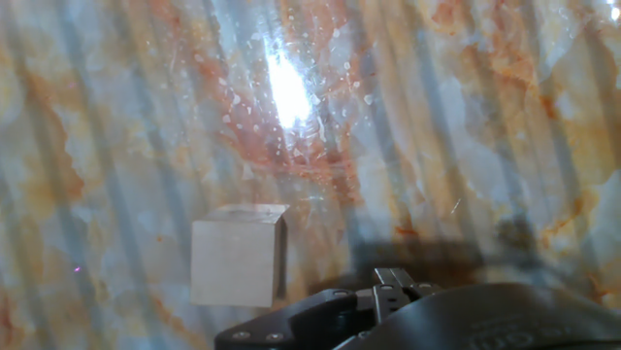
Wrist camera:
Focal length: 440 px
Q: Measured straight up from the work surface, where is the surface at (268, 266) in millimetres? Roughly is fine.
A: 61
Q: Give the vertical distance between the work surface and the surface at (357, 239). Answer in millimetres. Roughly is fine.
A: 0
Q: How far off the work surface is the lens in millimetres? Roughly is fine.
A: 361
